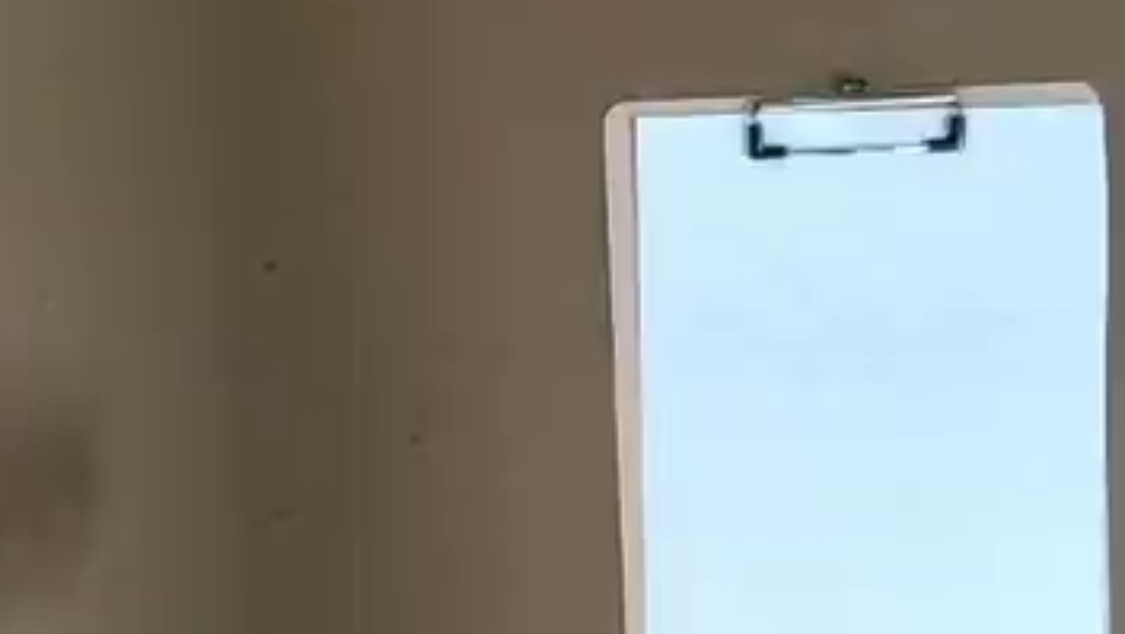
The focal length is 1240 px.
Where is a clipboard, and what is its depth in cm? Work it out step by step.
Position in the image: (858, 272)
Edge pixels: (620, 434), (1104, 414)
Apparent size = √((1104 − 620)² + (434 − 414)²) = 484 px
Real size ≈ 22.3 cm
Depth = focal length × real size / apparent size = 1240 × 22.3 / 484 = 57.1 cm
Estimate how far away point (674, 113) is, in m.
0.558
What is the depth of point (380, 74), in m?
0.560
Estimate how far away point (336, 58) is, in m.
0.559
